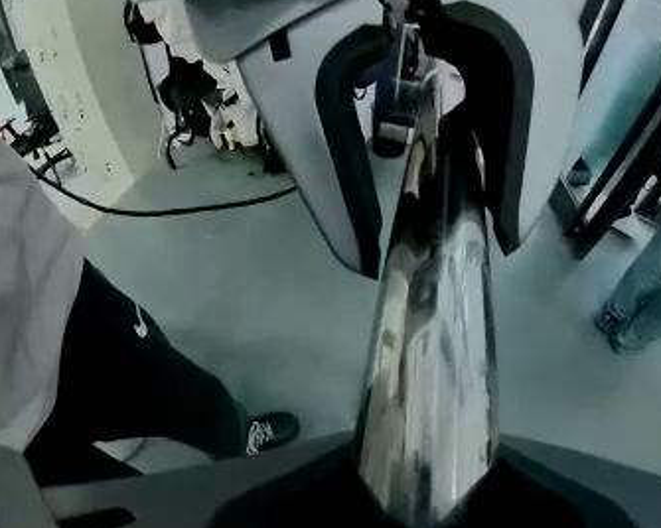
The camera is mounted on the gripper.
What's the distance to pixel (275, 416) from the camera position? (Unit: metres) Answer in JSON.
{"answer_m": 0.825}
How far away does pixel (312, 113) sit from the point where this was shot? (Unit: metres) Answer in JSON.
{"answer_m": 0.096}
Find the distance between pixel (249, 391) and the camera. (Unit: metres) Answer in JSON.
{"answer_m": 0.950}
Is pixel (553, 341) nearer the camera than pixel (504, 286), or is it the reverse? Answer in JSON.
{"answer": "pixel (553, 341)"}
